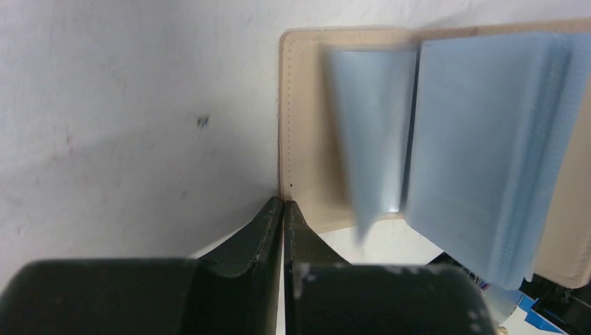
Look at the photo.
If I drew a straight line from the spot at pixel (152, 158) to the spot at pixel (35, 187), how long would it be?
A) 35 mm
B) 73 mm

A) 35 mm

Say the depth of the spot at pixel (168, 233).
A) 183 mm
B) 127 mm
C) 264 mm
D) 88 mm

B) 127 mm

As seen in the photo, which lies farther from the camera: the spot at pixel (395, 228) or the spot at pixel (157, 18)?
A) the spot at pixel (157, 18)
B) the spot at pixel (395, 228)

B) the spot at pixel (395, 228)

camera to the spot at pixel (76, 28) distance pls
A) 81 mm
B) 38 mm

A) 81 mm

